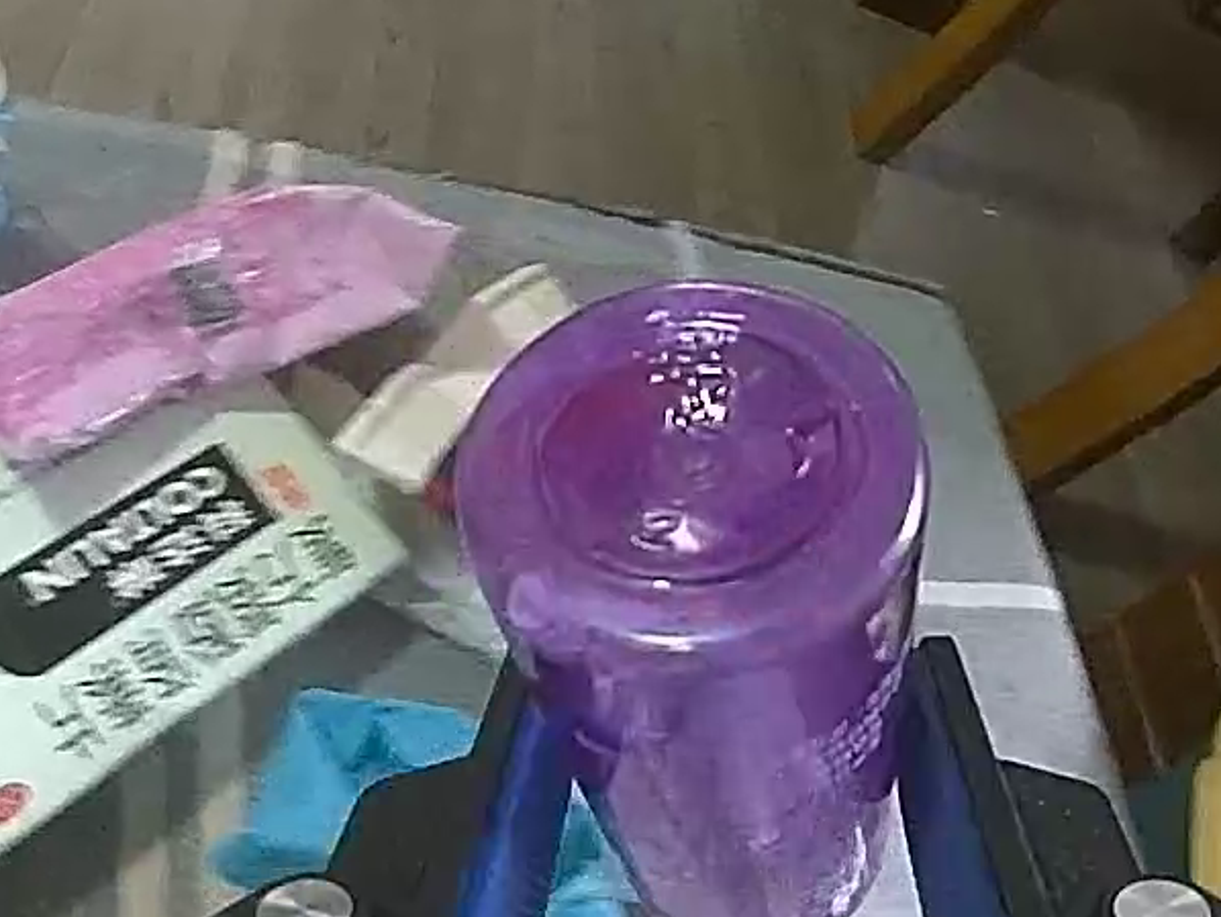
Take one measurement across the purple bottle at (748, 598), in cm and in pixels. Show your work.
Physical size ≈ 3.2 cm
Opposite edges: (548, 704), (926, 506)
Size in the image = √((926 − 548)² + (704 − 506)²) = 427 px
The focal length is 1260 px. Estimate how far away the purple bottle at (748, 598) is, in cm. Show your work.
Distance = focal length × physical size ÷ size in the image = 1260 × 3.2 ÷ 427 = 9.4 cm
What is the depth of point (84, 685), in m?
0.191
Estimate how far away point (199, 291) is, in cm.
22.7
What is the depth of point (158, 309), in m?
0.221
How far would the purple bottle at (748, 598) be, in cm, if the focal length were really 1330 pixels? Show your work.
Distance = focal length × physical size ÷ size in the image = 1330 × 3.2 ÷ 427 = 10.0 cm
